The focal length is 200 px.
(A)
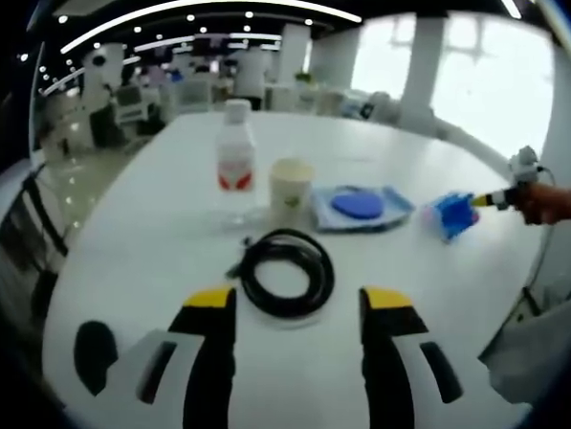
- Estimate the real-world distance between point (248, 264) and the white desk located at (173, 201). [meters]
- 0.21 m
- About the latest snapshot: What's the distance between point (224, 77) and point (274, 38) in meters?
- 3.36 m
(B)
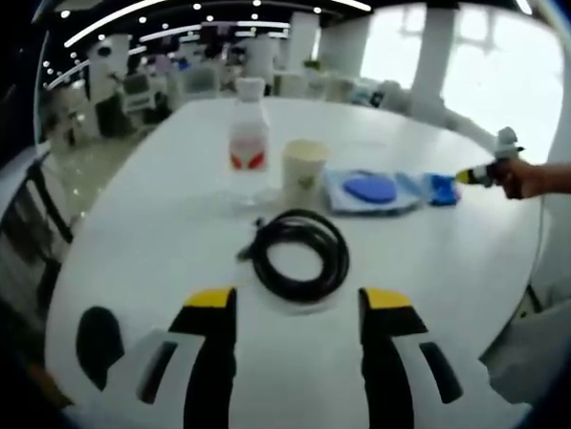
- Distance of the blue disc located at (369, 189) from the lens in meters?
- 0.34 m
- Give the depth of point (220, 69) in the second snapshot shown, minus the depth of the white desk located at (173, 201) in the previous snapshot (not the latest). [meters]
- 1.40 m
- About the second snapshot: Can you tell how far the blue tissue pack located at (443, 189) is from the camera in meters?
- 0.36 m
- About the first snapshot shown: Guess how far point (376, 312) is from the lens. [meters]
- 0.07 m
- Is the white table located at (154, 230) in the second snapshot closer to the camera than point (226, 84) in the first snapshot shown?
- yes
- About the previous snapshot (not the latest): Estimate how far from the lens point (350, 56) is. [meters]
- 3.41 m
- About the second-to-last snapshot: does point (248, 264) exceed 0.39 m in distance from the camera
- no
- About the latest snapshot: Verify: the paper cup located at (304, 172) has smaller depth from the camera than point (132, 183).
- yes
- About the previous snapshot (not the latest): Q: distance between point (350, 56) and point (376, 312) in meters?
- 5.12 m
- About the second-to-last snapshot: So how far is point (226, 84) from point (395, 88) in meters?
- 2.75 m
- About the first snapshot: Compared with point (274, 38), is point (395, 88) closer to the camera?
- yes
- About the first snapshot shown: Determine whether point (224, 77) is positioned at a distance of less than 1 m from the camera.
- no
